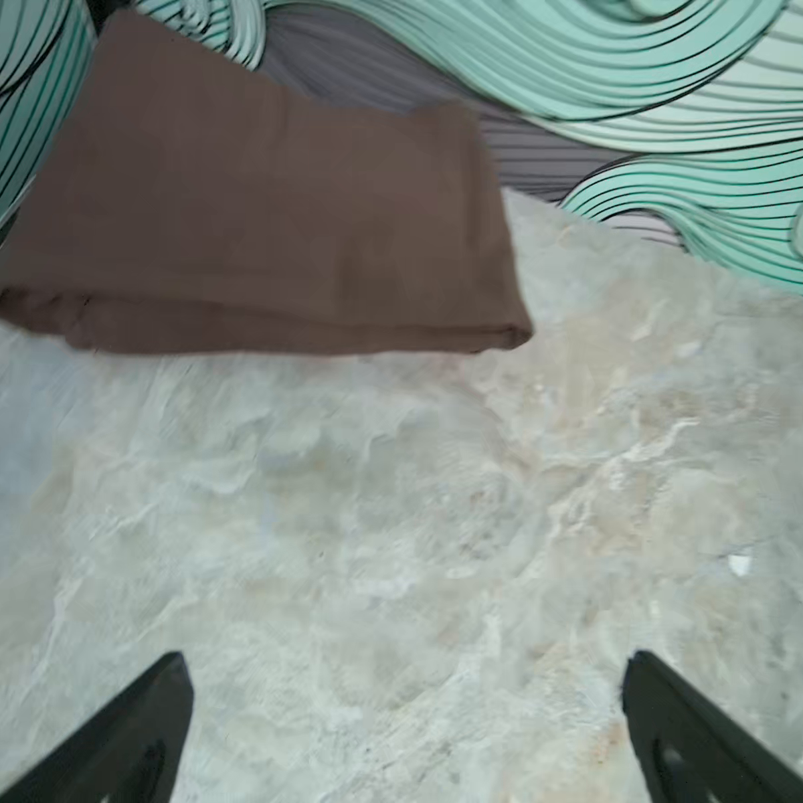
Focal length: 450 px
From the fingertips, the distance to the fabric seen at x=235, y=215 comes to 318mm.
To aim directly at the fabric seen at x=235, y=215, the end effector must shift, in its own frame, up.
